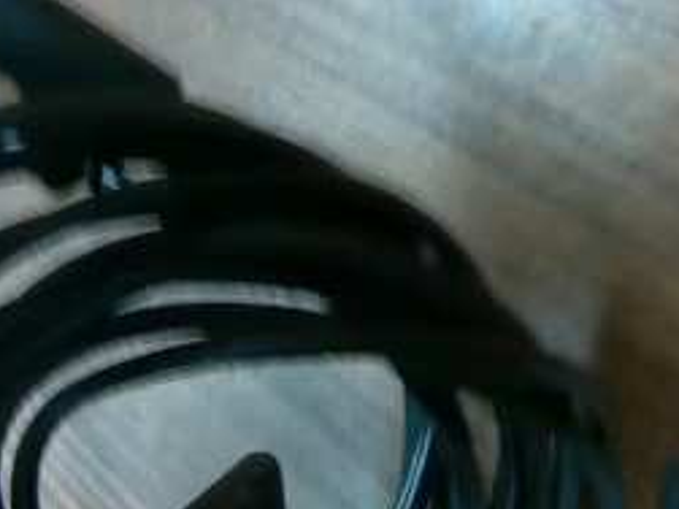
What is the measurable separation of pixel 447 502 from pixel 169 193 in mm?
56

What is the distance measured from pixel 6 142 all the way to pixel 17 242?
14 mm

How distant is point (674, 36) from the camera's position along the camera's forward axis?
0.128 metres

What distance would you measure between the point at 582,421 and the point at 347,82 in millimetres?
84

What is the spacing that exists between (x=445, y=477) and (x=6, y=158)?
0.219 feet

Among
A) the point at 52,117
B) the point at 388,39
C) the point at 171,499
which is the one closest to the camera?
the point at 52,117

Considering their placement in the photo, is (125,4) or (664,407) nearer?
(664,407)

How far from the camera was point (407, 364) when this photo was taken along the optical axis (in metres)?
0.107

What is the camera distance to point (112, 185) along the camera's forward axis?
106 mm

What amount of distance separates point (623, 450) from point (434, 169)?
58mm

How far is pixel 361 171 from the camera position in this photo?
16.9cm

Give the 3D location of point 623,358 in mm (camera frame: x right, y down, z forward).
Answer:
(46, 17, 137)

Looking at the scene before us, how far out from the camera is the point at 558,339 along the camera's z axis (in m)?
0.144

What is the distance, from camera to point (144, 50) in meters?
0.207

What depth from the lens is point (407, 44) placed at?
0.160 metres

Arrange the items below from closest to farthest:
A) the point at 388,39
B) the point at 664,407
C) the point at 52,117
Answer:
the point at 52,117, the point at 664,407, the point at 388,39

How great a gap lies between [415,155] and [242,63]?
0.049 metres

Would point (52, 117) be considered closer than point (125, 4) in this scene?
Yes

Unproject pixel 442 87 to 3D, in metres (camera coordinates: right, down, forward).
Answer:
(0.019, -0.030, 0.156)

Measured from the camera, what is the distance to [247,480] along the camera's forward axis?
3.48 inches

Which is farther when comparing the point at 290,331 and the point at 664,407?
the point at 664,407

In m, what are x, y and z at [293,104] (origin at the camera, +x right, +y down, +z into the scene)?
(-0.009, -0.030, 0.179)

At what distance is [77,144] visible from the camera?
10.2 cm
